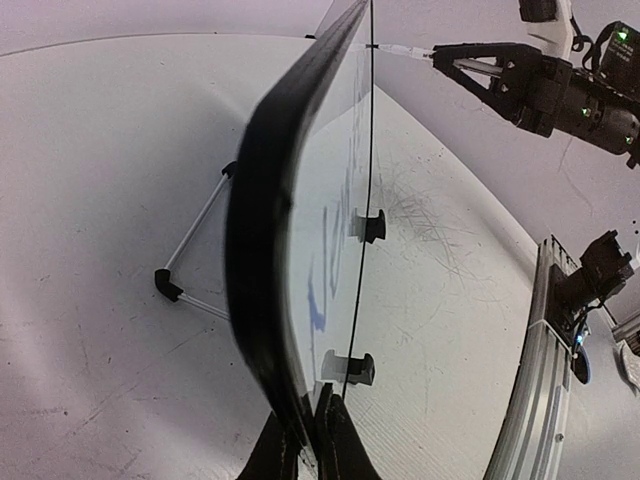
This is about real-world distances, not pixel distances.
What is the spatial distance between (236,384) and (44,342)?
0.13m

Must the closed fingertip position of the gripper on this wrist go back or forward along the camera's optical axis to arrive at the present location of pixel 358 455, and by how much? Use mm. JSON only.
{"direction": "back", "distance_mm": 32}

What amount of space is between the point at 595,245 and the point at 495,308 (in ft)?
0.77

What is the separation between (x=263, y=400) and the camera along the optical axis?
0.688 feet

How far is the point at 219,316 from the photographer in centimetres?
23.4

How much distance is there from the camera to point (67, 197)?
0.23 m

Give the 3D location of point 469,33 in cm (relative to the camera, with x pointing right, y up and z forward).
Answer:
(33.3, 42.2, 58.1)

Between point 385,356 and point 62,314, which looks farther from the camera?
point 385,356

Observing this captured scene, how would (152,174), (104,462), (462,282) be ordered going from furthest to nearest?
1. (462,282)
2. (152,174)
3. (104,462)

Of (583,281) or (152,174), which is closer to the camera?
(152,174)

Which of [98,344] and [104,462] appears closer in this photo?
[104,462]

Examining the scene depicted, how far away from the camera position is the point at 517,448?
25.4 centimetres

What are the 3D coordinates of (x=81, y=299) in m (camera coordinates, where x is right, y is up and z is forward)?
(-0.154, -0.044, 0.190)

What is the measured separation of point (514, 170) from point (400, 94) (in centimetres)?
31.2

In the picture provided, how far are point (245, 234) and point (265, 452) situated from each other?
2.06 inches

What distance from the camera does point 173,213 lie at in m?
0.27

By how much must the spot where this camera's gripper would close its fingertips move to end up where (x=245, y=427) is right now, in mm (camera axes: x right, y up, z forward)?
(-43, -73, 99)

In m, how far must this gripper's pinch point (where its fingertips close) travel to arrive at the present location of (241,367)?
0.14

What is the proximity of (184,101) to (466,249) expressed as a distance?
0.42m

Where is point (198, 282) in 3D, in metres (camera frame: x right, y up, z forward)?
(-0.084, -0.036, 0.242)

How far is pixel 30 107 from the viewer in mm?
257

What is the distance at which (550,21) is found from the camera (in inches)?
7.58

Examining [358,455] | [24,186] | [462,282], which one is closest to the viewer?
[358,455]

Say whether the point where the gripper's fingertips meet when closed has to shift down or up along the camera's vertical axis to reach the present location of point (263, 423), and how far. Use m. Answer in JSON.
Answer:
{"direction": "down", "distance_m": 0.072}

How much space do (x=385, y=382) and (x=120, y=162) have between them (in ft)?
0.99

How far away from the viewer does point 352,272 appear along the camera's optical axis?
31.1 centimetres

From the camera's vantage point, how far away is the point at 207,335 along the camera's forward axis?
221mm
